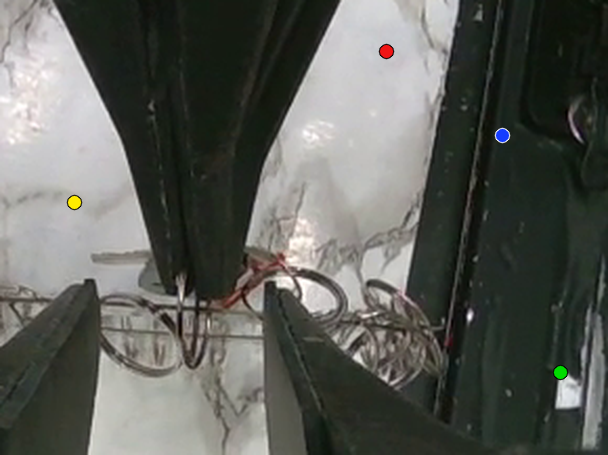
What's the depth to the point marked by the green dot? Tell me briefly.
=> About 379mm.
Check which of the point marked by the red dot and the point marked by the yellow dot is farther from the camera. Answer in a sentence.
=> The point marked by the red dot is farther.
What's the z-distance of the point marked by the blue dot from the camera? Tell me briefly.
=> Close to 400mm.
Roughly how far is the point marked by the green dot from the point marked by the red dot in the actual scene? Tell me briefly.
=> About 165mm apart.
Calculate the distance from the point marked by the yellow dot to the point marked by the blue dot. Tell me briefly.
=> About 203mm apart.
